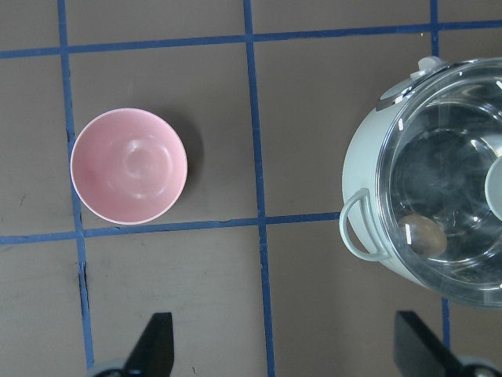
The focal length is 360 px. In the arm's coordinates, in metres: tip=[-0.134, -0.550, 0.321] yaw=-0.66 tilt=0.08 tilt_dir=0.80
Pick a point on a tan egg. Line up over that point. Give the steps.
Tan egg: at (424, 235)
Going straight down, the gripper lands at: (260, 227)
Gap right in the image ~ 0.184 m
Gap up in the image ~ -0.003 m
Image right, in the arm's axes = (cos(yaw), sin(yaw)) = (cos(-0.66), sin(-0.66)) = (0.790, -0.613)
Image up, in the arm's axes = (-sin(yaw), cos(yaw)) = (0.613, 0.790)
Move = gap right * image right + gap up * image up = 0.184 * (0.790, -0.613) + (-0.003) * (0.613, 0.790) = (0.144, -0.115) m
New position = tip + move = (-0.134, -0.550) + (0.144, -0.115) = (0.010, -0.665) m
Distance to move = sqrt(0.144**2 + (-0.115)**2) = 0.184 m
Lined up before the move (within 0.02 m)? 0.184 >= 0.02, so no
